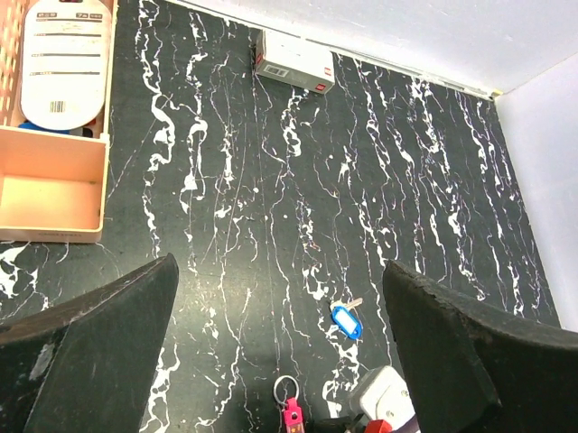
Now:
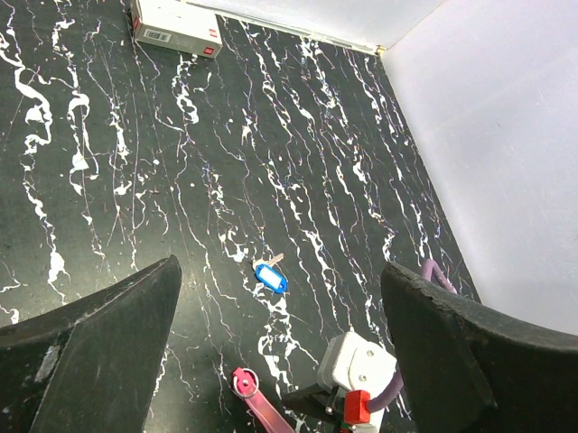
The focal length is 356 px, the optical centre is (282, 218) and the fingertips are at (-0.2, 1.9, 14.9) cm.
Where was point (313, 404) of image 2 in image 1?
out of view
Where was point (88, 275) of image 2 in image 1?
[180, 289]
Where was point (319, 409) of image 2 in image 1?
out of view
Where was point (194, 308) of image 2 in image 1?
[268, 338]
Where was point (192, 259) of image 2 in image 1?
[274, 290]
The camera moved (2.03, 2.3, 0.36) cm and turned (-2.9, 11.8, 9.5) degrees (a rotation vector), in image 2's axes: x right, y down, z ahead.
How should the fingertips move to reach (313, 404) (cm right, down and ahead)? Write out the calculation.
Same point in image 1: out of view, so can't triangulate
Depth ≈ 34.7 cm
Right of the camera ≈ 3.1 cm
Down from the camera ≈ 18.3 cm
Offset = (right, down, depth) - fingertips = (3.1, 18.3, 34.7) - (-0.2, 1.9, 14.9) = (3.3, 16.4, 19.8) cm
If I closed now, would that point be between the fingertips? no
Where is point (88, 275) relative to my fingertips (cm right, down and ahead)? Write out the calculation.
Same point in image 1: (180, 289)
Lens distortion: small
Corrected for the turn = (180, 289) rotated by (2.9, -11.8, -9.5) degrees = (109, 299)
Shift in y = 299 - 275 = 24 px
Pixels from centre = 299 - 218 = 81 px
Depth = (focal length · move down - pixels from centre · move ahead) / shift = (356 · 2.3 - 81 · 0.36) / 24 = (818.8 - 29.16) / 24 = 789.64 / 24 = 32.9 cm
Right of the camera ≈ -18.2 cm
Down from the camera ≈ 5.3 cm
Offset = (right, down, depth) - fingertips = (-18.2, 5.3, 32.9) - (-0.2, 1.9, 14.9) = (-18.0, 3.4, 18.0) cm
If I closed now, would that point be between the fingertips? no
